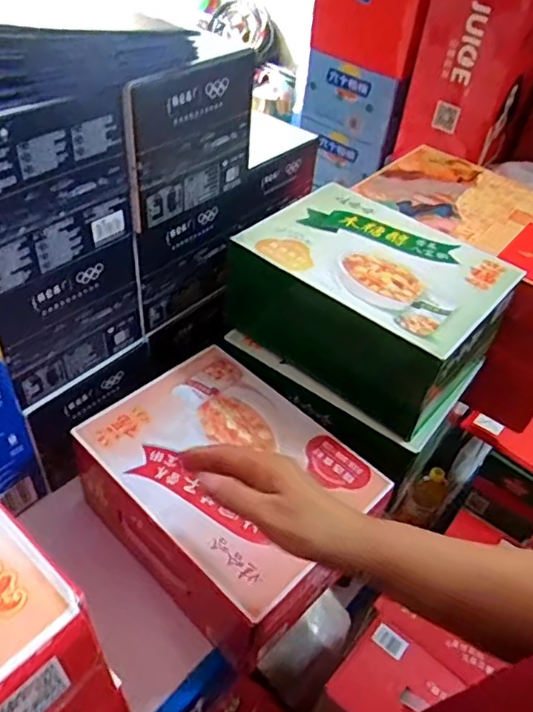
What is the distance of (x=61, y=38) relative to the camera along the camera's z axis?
42.6 cm

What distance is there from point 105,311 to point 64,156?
0.584ft

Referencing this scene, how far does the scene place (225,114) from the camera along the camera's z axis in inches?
23.18

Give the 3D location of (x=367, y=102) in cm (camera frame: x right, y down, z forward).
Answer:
(19.9, -50.0, 115.6)

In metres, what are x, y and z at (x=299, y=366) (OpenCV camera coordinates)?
(0.039, 0.012, 0.692)

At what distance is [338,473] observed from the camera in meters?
0.595

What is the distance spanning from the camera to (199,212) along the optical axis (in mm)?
649

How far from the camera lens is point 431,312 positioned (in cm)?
59.2

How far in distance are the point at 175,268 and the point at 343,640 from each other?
886 millimetres

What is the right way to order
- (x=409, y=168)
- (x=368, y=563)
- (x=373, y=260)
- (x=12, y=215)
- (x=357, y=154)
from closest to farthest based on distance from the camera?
(x=368, y=563), (x=12, y=215), (x=373, y=260), (x=409, y=168), (x=357, y=154)

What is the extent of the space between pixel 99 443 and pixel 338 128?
930 millimetres

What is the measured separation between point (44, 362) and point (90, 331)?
57 millimetres

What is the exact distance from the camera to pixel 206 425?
62.4cm

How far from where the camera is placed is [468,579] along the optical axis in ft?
1.291

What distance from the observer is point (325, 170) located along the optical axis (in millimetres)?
1330

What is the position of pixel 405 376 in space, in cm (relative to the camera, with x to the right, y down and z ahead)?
(14.0, 2.1, 58.8)

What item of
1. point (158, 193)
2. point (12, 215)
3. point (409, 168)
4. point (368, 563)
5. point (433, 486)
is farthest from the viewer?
point (433, 486)

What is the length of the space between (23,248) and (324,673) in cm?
105.8

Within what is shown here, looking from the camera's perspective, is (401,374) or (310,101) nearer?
(401,374)

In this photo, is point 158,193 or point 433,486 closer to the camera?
point 158,193

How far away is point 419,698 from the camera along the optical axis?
0.724 m

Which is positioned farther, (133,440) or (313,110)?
(313,110)

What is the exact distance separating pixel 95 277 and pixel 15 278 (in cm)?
9.0
